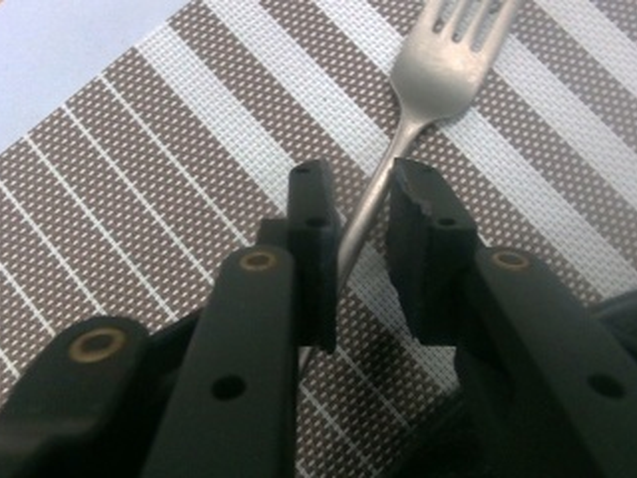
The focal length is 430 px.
How far from the camera would you say the surface at (470, 128) is? No need to be exact. Use a full sentence.
The z-distance from the camera to the surface at (470, 128) is 109 millimeters.
Depth estimate for the brown-and-white striped placemat located at (110, 230), please. No need to be exact. Use a full sentence.
The distance from the camera to the brown-and-white striped placemat located at (110, 230) is 108 millimeters.
Estimate the distance from the camera to the metal fork located at (432, 64). No need to be exact. Use a full sentence.
In this image, the depth of the metal fork located at (432, 64) is roughly 108 millimeters.
The metal fork located at (432, 64) and the brown-and-white striped placemat located at (110, 230): distance? No need to be exact. Use a full sentence.
The brown-and-white striped placemat located at (110, 230) lies at a distance from the metal fork located at (432, 64) of about 91 millimeters.
How far into the scene is the surface at (536, 102), counting from the camera? No need to be exact. Use a full sentence.
From the lens, the surface at (536, 102) is about 110 millimeters away.
Could you estimate how far the surface at (160, 130) is from the camera? No need to be exact. Use a full sentence.
Seen from the camera, the surface at (160, 130) lies at a depth of 112 millimeters.
Distance of the surface at (490, 158) from the lens? No need to be exact. Use a full sentence.
Looking through the camera, the surface at (490, 158) is about 108 millimeters away.
What's the straight distance from the surface at (160, 130) over to the surface at (490, 158)? No need to be exact. Use a full sentence.
The estimated distance from the surface at (490, 158) to the surface at (160, 130) is 84 millimeters.
